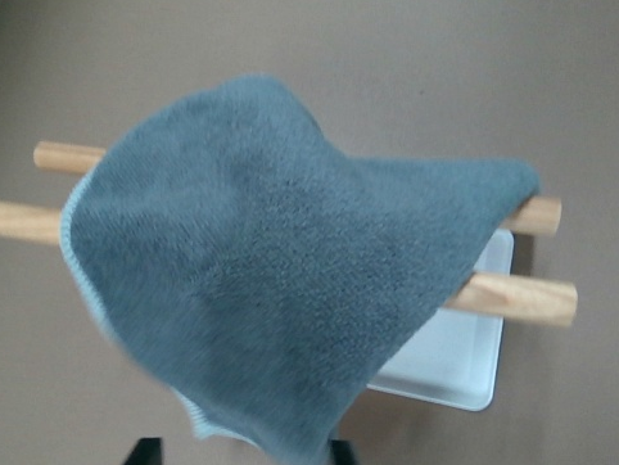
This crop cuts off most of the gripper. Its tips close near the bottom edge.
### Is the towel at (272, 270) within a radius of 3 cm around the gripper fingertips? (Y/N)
N

